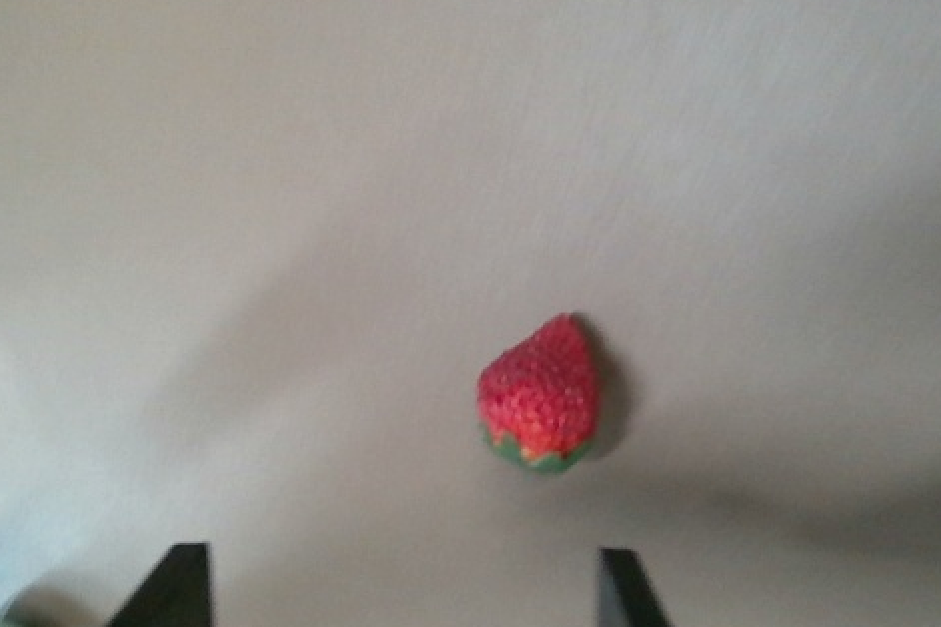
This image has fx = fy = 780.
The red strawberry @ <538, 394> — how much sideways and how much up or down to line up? Depth aside, aligning with the red strawberry @ <538, 394> needs a move of 3.0 centimetres to the right and 3.2 centimetres up.
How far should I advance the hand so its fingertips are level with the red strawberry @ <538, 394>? For the fingertips to be even with the red strawberry @ <538, 394>, the arm must advance 3.0 centimetres.
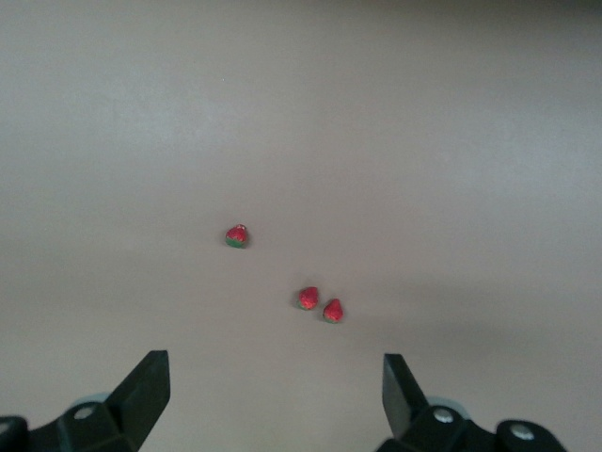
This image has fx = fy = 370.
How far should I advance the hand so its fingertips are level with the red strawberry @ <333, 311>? For the fingertips to be even with the red strawberry @ <333, 311>, the arm must advance 41.5 centimetres.
